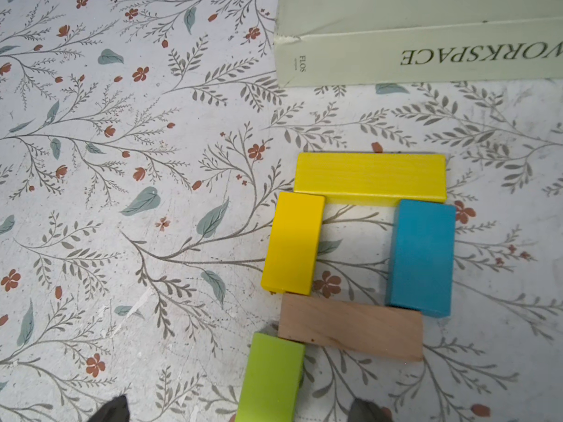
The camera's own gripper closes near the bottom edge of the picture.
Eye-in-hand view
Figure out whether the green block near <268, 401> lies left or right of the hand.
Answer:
right
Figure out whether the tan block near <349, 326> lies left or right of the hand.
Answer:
right
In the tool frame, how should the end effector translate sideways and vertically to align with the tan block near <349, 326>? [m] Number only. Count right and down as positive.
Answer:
(0.059, 0.029)
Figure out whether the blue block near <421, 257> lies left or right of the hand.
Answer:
right
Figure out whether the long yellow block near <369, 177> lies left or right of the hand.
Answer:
right
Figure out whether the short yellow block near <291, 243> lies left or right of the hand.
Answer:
right
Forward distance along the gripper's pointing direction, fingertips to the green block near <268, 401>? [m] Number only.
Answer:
0.053
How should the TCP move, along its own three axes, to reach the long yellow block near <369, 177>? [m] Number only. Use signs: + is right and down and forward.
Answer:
(0.079, -0.034, 0.132)
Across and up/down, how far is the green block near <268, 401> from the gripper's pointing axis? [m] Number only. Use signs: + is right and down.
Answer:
(0.014, 0.061)
